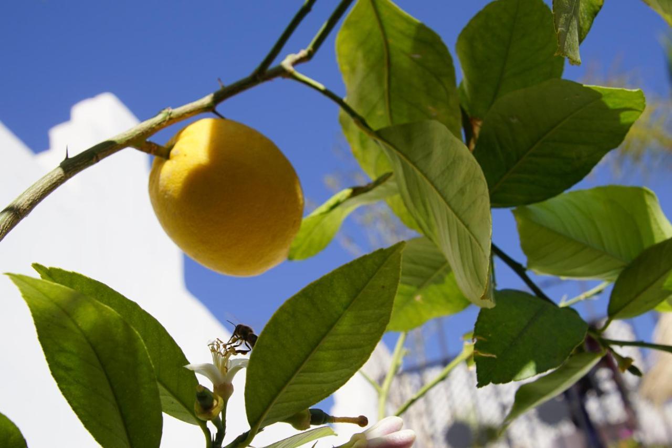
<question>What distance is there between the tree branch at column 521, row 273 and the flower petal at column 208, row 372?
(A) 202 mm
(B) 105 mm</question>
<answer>(A)</answer>
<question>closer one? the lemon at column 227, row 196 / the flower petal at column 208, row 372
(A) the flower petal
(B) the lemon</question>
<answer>(A)</answer>
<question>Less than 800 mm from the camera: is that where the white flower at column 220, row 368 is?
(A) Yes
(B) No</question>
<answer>(A)</answer>
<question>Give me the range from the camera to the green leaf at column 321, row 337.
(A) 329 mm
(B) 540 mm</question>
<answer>(A)</answer>
